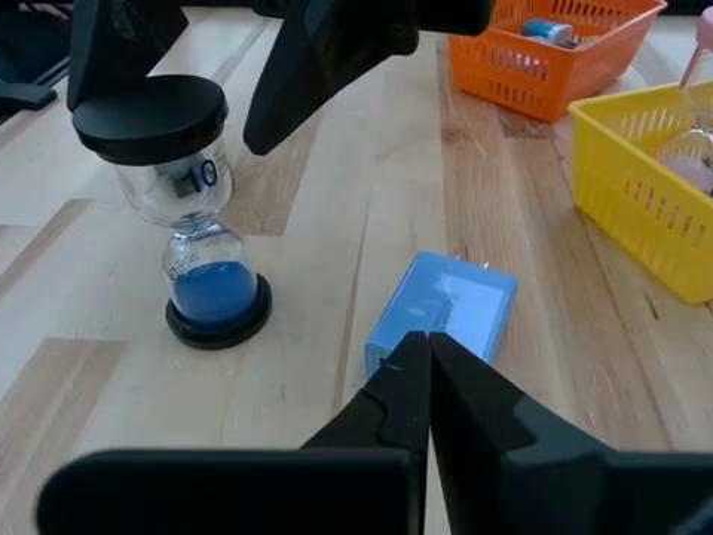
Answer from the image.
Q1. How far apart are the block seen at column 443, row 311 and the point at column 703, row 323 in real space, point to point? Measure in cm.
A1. 12.4 centimetres

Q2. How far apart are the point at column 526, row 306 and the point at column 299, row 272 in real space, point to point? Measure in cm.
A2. 11.0 centimetres

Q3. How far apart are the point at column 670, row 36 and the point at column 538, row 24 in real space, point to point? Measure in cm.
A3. 18.2 centimetres

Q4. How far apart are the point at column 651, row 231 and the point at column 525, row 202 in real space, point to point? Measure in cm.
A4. 7.5 centimetres

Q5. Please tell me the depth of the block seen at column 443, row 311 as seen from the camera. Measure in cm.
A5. 18.3 centimetres

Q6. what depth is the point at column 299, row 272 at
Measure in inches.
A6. 9.4 inches

